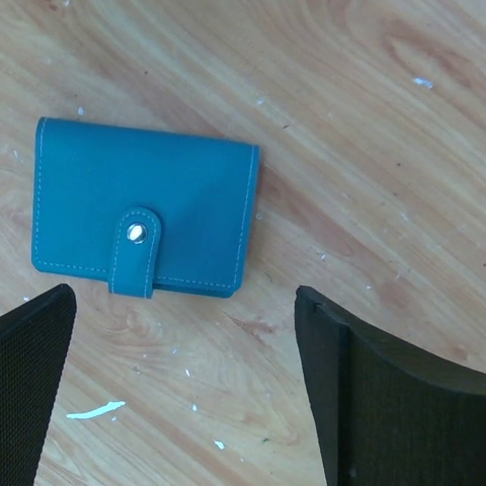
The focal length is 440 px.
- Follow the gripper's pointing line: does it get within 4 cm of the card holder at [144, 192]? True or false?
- True
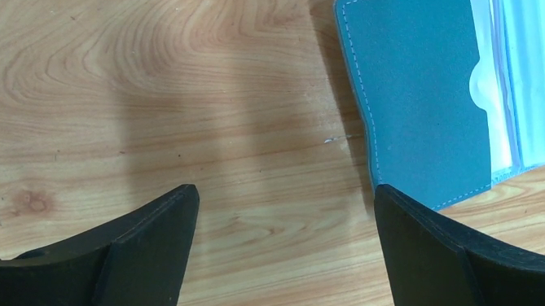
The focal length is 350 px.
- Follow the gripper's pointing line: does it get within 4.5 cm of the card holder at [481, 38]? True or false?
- False
